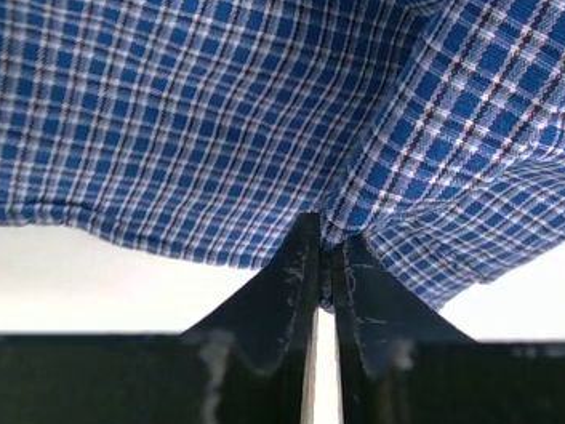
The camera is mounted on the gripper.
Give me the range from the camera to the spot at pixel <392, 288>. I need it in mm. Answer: 97mm.
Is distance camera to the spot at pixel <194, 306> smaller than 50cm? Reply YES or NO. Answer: YES.
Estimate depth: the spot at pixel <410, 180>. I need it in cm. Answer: 13cm.
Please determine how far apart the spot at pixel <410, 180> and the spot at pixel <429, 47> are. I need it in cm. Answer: 3cm.
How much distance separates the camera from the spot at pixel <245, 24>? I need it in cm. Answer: 15cm.
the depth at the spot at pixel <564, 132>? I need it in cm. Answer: 14cm.
